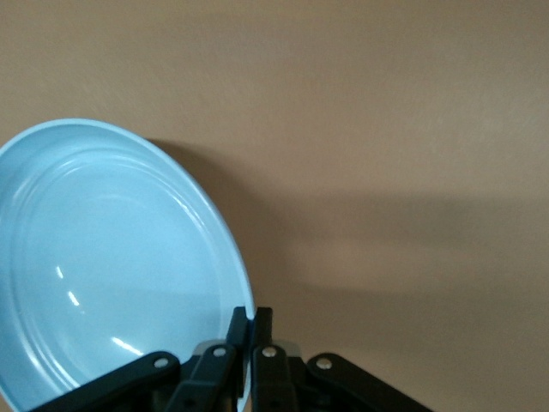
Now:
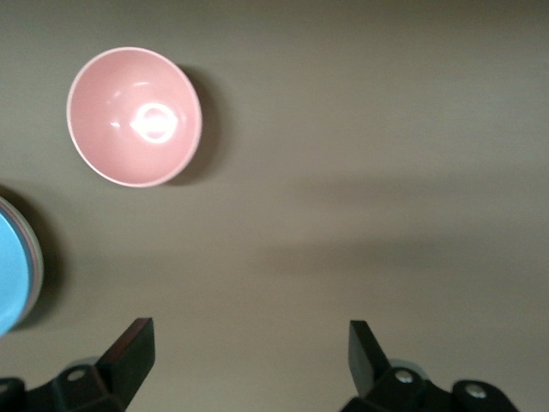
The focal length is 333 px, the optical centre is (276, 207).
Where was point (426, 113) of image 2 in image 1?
[245, 13]
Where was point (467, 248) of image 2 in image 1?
[310, 280]
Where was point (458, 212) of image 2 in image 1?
[297, 211]
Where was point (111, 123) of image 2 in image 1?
out of view
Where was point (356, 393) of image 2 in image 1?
on the gripper
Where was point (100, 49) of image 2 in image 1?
out of view
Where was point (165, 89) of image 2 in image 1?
out of view
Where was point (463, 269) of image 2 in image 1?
[303, 318]
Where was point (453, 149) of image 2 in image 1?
[292, 90]
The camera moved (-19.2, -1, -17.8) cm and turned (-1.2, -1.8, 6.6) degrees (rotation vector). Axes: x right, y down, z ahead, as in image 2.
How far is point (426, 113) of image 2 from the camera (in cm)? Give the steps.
Same point in image 1: (245, 13)
Lens distortion: small
With the camera's turn undone = (245, 13) rotated by (1.2, 1.8, -6.6) degrees = (233, 9)
Disparity in x = 233 - 426 = -193 px
Pixels from centre = 233 - 276 = -43 px
Depth = (focal length * move right - pixels from centre * move ahead) / disparity = (333 * (-19.2) - (-43) * (-17.8)) / (-193) = (-6393.6 - 765.4) / (-193) = -7159 / (-193) = 37.1 cm
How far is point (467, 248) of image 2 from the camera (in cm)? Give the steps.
Same point in image 1: (310, 280)
Lens distortion: small
With the camera's turn undone = (310, 280) rotated by (1.2, 1.8, -6.6) degrees = (328, 268)
Disparity in x = 328 - 467 = -139 px
Pixels from centre = 328 - 276 = 52 px
Depth = (focal length * move right - pixels from centre * move ahead) / disparity = (333 * (-19.2) - 52 * (-17.8)) / (-139) = (-6393.6 - (-925.6)) / (-139) = -5468 / (-139) = 39.3 cm
